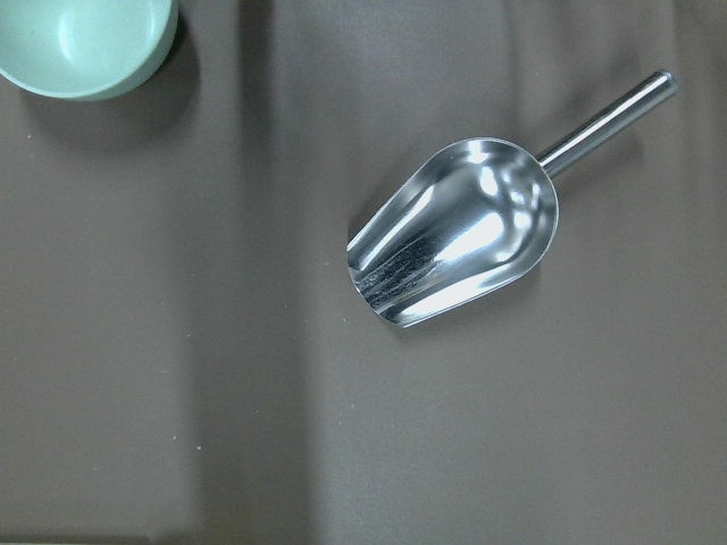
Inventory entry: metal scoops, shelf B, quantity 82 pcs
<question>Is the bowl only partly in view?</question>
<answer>Yes, it's cut off.</answer>
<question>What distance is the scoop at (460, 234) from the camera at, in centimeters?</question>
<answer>36 centimetres</answer>
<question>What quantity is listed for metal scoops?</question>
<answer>82 pcs</answer>
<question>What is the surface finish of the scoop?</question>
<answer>It is smooth and shiny, with bright reflections.</answer>
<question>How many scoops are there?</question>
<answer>One.</answer>
